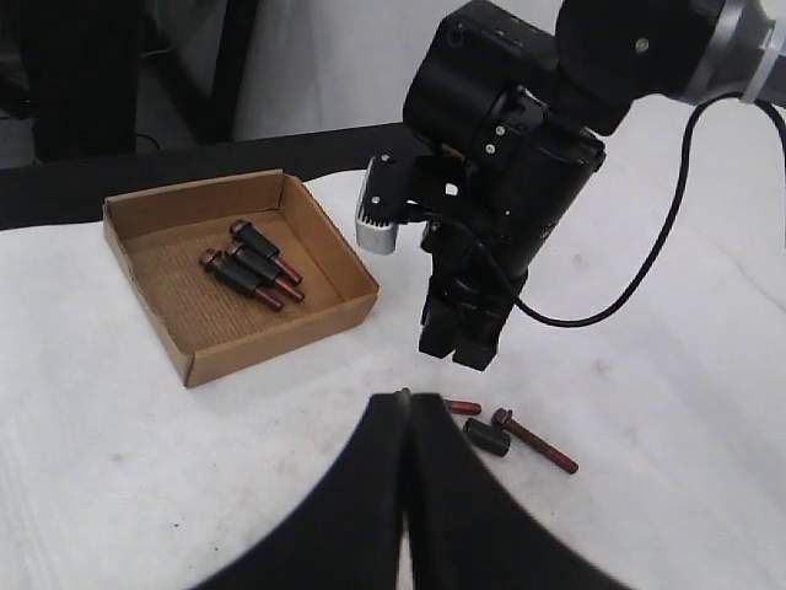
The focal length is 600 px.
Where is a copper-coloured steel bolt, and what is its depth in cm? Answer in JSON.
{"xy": [462, 408], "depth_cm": 47.1}
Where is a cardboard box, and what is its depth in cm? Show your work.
Position in the image: (216, 332)
Endpoints: (138, 297), (332, 224)
Size in pixels = sqrt((332 - 138)^2 + (297 - 224)^2) = 207 px
Physical size: about 16.8 cm
Distance = focal length * physical size / size in pixels = 600 * 16.8 / 207 = 48.7 cm
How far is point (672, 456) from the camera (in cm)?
52.2
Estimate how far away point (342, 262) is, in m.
0.508
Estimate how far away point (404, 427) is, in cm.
10.0
